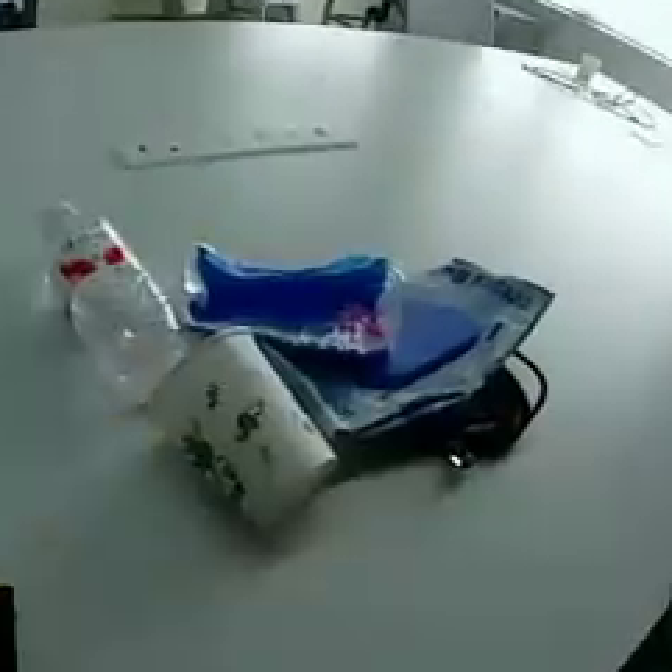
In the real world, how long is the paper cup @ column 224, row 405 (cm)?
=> 8.8 centimetres
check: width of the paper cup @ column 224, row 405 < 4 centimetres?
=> no
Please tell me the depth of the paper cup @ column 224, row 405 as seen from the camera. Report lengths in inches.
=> 10.7 inches
